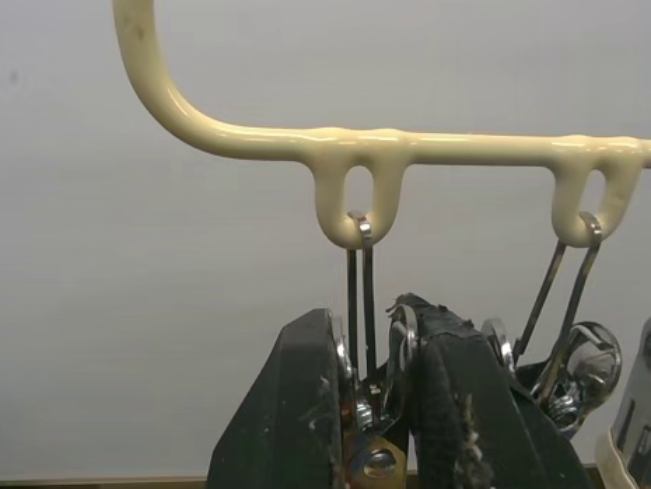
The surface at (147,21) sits 91 mm from the camera.
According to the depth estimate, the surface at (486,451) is 62 mm from the camera.
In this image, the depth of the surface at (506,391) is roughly 71 mm.
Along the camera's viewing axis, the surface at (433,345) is 83 mm out.
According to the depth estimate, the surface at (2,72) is 659 mm from the camera.
